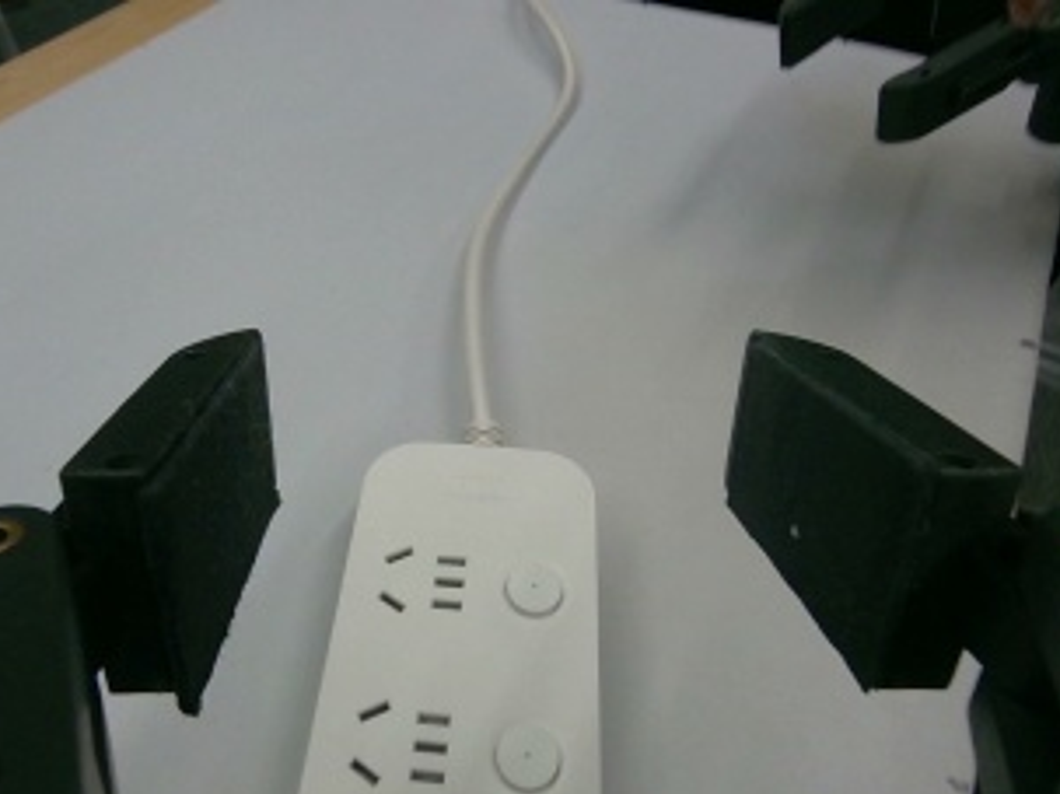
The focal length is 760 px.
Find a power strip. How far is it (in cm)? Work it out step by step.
Location: (453, 753)
Endpoints: (330, 641), (596, 641)
Apparent span = 596 - 330 = 266 px
Actual span ≈ 6.8 cm
Depth = focal length · actual span / apparent span = 760 · 6.8 / 266 = 19.4 cm
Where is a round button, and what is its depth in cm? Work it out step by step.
Location: (526, 757)
Endpoints: (498, 759), (561, 759)
Apparent span = 561 - 498 = 63 px
Actual span ≈ 1.5 cm
Depth = focal length · actual span / apparent span = 760 · 1.5 / 63 = 18.1 cm
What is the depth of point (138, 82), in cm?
45.6
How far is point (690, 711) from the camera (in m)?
0.21
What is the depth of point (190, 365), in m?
0.10
